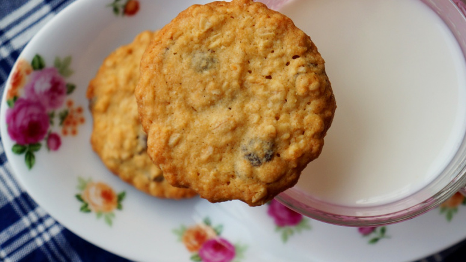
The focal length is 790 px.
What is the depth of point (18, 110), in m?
0.28
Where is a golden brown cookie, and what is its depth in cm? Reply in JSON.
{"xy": [234, 100], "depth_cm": 23.9}
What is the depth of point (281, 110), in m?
0.24
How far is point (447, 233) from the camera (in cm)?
29.0
